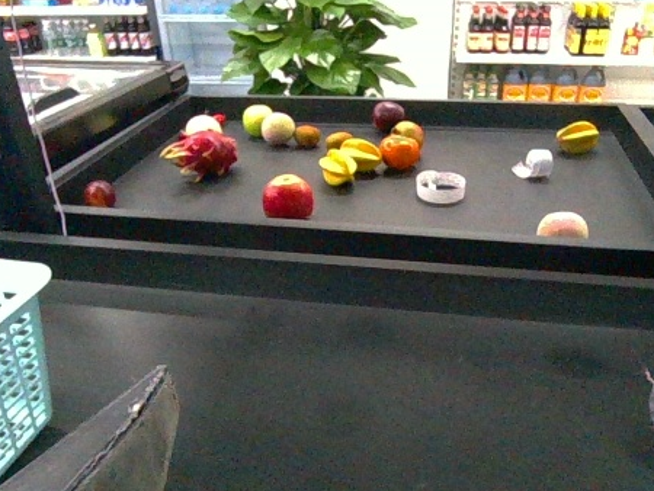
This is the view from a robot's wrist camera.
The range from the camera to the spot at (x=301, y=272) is 85 cm.
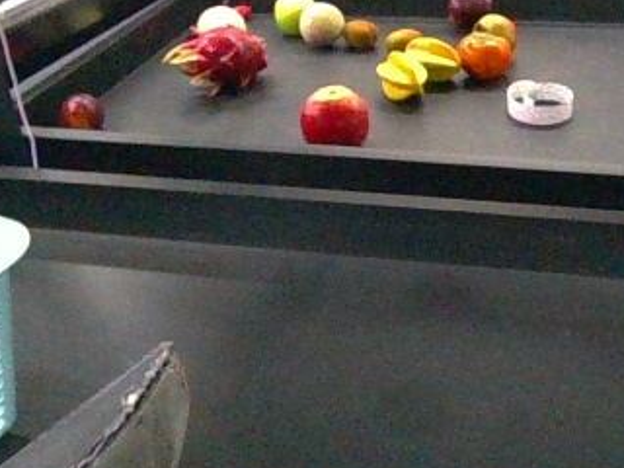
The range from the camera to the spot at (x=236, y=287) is 84 cm.
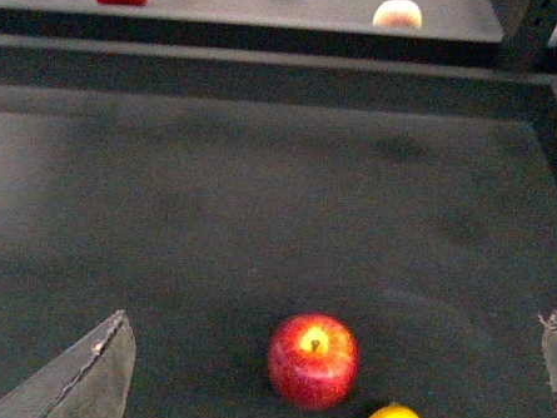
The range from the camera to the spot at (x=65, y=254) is 55 cm.
